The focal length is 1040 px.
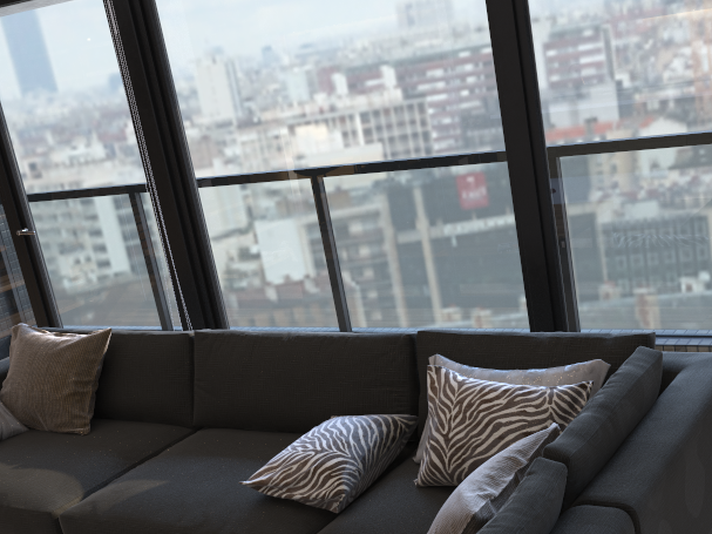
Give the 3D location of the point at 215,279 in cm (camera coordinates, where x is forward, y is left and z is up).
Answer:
(447, 60, -6)

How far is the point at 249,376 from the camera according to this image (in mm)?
3686

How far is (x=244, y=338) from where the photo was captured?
376cm

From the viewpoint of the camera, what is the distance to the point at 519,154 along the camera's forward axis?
351 centimetres

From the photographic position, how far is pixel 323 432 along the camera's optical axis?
3.14 metres

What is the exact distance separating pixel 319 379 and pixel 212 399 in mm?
488

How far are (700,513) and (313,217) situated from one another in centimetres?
202

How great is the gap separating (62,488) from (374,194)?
152 centimetres

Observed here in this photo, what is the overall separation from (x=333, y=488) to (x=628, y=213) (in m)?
1.34

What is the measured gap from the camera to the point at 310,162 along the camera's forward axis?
4.03 m

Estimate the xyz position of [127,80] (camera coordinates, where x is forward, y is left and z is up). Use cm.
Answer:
(427, 90, 73)

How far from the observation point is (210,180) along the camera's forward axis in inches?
170

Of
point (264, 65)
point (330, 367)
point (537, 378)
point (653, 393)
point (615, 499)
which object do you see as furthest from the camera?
point (264, 65)

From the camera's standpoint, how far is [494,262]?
371 centimetres

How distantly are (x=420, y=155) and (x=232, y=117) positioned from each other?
2.77 ft

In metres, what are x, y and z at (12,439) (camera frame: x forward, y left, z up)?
(4.05, 1.32, -0.67)

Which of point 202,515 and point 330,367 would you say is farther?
point 330,367

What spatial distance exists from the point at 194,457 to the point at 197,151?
1375 mm

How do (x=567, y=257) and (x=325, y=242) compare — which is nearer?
(x=567, y=257)

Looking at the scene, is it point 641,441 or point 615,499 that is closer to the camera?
point 615,499

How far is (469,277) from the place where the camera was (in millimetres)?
3786

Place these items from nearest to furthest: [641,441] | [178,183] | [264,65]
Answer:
[641,441] < [264,65] < [178,183]

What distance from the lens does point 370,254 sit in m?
4.00
